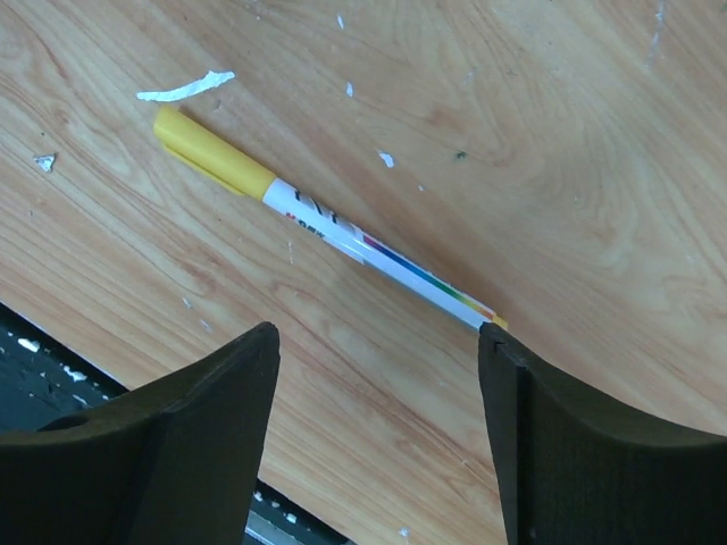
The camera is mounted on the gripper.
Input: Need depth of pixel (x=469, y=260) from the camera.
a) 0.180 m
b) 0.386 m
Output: a)
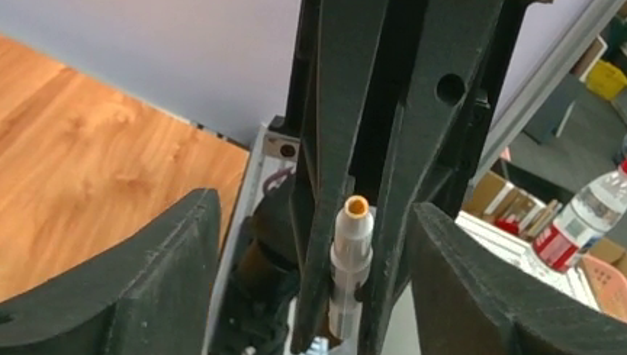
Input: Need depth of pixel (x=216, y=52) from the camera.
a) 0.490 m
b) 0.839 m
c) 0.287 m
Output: b)
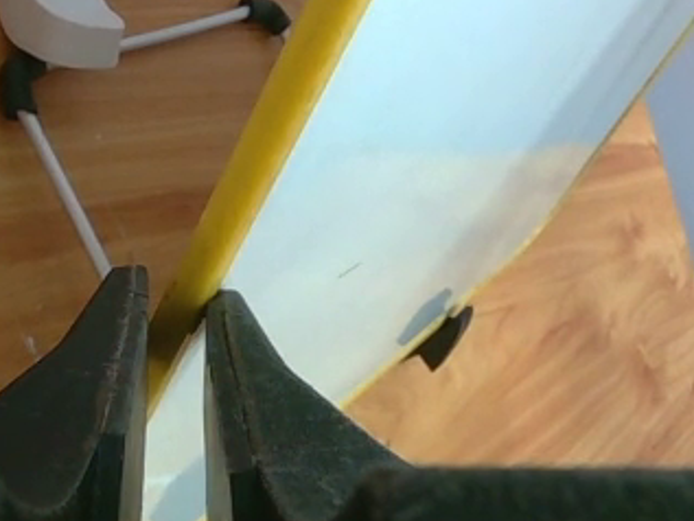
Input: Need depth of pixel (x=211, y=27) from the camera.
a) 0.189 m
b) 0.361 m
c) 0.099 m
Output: b)
